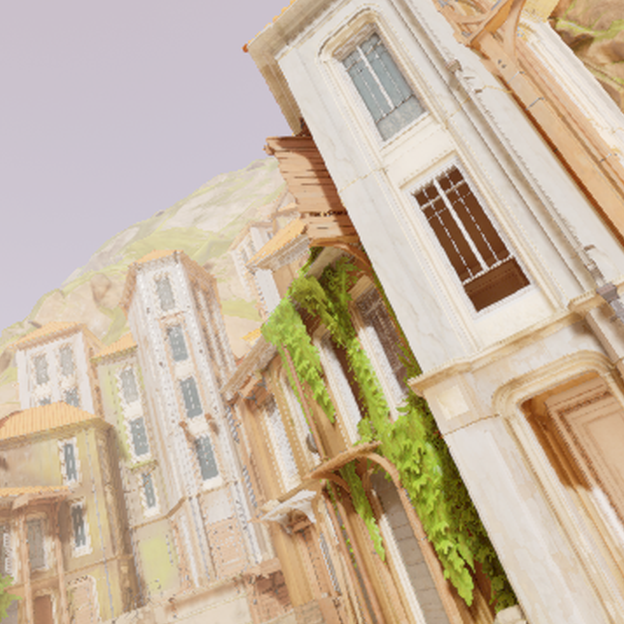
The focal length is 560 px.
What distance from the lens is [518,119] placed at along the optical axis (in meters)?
9.36

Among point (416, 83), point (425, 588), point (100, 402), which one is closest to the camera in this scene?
point (416, 83)

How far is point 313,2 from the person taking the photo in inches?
455

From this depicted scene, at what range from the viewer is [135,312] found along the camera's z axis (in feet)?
138

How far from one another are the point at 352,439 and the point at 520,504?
24.8 feet

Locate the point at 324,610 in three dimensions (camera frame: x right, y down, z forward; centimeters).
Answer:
(26, 875, 1821)

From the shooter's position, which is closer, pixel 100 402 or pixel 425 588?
pixel 425 588

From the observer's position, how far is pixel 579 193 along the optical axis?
9.00m

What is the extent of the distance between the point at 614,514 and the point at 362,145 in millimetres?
7726

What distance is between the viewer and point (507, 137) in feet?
30.1

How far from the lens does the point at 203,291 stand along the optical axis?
4425cm

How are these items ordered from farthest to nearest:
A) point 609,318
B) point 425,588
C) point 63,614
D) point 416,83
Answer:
point 63,614
point 425,588
point 416,83
point 609,318

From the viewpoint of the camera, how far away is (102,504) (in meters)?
35.7

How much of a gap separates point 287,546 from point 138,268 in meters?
25.4

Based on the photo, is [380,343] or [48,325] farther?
[48,325]

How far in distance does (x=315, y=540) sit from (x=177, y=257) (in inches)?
1045

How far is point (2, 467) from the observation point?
114ft

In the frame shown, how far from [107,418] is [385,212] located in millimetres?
35698

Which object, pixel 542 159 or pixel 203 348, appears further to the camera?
pixel 203 348

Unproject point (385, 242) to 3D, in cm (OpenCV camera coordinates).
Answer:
(131, -133, 1023)

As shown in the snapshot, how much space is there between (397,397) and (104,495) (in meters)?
28.3

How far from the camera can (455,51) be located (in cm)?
981

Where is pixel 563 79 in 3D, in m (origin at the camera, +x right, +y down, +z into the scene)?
(5.95, -5.58, 13.19)
